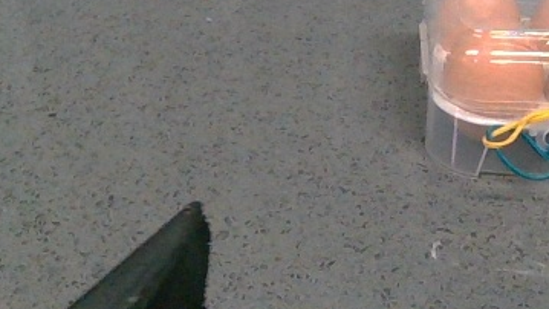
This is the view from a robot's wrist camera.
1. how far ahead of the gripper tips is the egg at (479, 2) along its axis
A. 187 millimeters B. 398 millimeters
A. 187 millimeters
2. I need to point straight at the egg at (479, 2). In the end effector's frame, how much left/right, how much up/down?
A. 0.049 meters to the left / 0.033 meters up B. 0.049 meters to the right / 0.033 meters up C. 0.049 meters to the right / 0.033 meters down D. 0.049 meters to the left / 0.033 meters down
C. 0.049 meters to the right / 0.033 meters down
